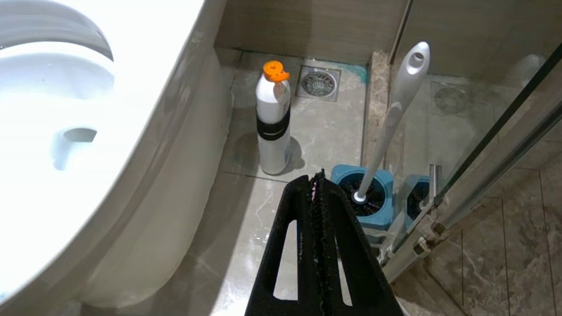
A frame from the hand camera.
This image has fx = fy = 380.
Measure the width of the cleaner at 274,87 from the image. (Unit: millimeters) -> Around 58 millimeters, I'd say.
